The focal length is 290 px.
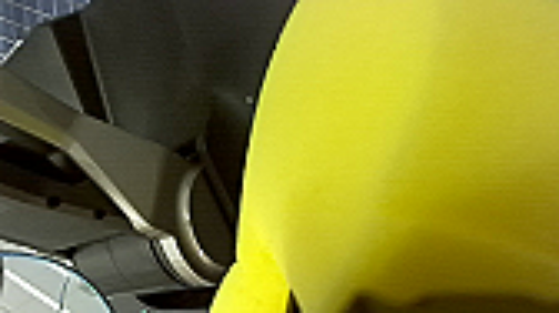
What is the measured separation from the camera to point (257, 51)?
26.9cm

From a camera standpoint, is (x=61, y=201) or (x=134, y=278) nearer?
(x=61, y=201)

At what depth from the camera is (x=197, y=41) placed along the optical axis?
29.3 cm

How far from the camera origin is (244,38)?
0.271 m

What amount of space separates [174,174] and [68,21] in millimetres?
313

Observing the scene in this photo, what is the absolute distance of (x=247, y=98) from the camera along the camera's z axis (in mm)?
282

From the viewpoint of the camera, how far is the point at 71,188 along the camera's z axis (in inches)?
8.24

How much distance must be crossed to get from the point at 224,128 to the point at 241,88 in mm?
42

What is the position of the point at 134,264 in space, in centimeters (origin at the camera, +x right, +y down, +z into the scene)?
(-12.1, 9.4, 25.7)

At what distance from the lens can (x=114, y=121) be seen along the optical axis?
15.80 inches

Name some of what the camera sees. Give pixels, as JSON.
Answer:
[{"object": "yellow sponge", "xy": [417, 158]}]

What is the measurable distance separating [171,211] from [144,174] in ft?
0.120

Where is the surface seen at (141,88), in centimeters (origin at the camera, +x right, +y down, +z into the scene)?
(-16.8, -9.2, 37.5)

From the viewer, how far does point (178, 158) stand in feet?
0.857

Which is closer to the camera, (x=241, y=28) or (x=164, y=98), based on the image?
(x=241, y=28)

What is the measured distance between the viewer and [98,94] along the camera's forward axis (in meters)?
0.399

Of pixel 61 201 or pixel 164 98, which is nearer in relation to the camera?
pixel 61 201

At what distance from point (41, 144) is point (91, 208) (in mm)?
62
